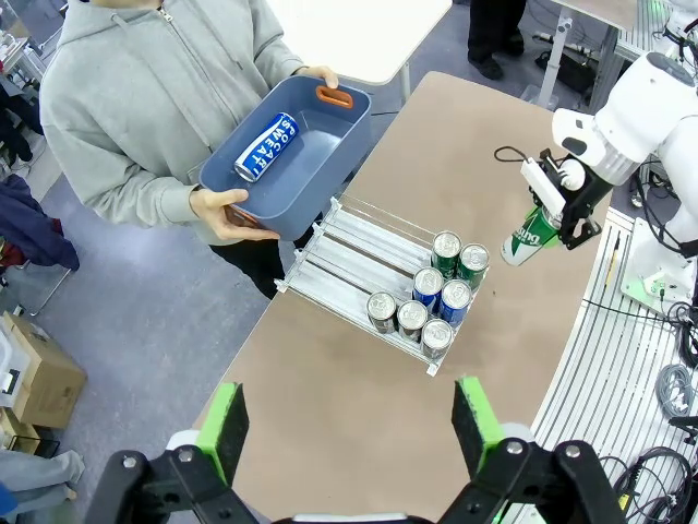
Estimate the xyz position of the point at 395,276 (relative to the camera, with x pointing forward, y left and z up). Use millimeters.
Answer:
(813, -93, -26)

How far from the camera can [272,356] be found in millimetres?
789

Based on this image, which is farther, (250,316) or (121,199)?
(250,316)

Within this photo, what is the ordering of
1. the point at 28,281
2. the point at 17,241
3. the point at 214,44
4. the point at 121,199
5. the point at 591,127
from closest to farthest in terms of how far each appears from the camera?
the point at 591,127 → the point at 214,44 → the point at 121,199 → the point at 17,241 → the point at 28,281

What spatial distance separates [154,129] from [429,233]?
0.590 m

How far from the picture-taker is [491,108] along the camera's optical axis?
963mm

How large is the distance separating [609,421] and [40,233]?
8.673 ft

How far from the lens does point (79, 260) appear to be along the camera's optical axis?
82.53 inches

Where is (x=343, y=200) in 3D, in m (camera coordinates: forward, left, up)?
(0.909, 0.018, 0.149)

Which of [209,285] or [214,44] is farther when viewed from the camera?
[209,285]

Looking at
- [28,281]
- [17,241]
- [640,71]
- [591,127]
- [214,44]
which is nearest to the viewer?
[640,71]

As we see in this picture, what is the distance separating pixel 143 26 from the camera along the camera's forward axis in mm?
475

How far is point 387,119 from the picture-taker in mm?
2205

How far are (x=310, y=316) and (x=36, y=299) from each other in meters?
2.390

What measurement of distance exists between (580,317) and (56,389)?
7.477ft

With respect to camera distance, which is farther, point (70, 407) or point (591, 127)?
point (70, 407)

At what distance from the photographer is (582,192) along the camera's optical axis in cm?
44.3

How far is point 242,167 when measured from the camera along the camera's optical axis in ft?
2.153

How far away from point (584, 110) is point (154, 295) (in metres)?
2.683

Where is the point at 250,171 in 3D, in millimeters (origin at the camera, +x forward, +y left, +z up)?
(667, 178, 163)

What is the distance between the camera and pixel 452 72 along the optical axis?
2.262 m

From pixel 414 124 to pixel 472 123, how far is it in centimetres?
15.3

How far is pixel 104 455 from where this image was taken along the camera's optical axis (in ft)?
5.193
